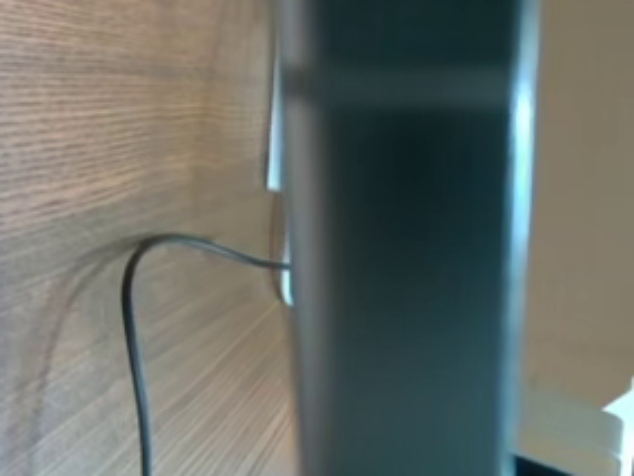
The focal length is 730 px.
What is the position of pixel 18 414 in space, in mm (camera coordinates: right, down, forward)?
(-102, 62, 269)

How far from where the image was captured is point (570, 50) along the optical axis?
0.79 metres

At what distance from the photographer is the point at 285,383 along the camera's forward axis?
24.35 inches

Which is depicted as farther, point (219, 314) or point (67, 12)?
point (219, 314)

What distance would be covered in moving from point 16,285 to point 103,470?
0.11 m

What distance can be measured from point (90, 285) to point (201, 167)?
10.9 centimetres

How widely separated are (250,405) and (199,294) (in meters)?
0.15

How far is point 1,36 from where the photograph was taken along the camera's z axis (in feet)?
0.77

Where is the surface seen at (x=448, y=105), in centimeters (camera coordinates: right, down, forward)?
(0.9, -0.9, 4.7)

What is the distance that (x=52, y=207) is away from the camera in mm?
271

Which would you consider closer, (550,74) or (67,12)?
(67,12)

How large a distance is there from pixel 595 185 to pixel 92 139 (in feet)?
2.21

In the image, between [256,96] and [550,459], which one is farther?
[256,96]

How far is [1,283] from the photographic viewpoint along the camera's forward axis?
0.25 m

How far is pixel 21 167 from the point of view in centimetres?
25.3

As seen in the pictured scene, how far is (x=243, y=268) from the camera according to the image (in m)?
0.48

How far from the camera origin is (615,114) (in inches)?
31.29

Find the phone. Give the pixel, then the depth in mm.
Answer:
(410, 174), 48 mm
